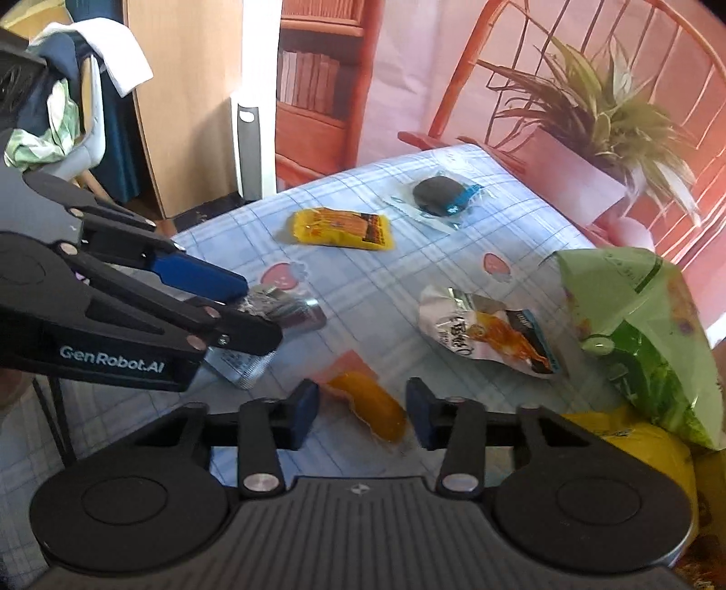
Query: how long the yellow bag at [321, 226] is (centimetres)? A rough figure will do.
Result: ~7 cm
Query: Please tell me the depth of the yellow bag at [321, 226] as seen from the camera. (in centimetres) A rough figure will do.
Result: ~22 cm
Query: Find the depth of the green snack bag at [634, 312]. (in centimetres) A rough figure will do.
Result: ~14 cm
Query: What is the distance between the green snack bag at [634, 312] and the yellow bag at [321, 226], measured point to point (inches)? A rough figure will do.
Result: ~8 in
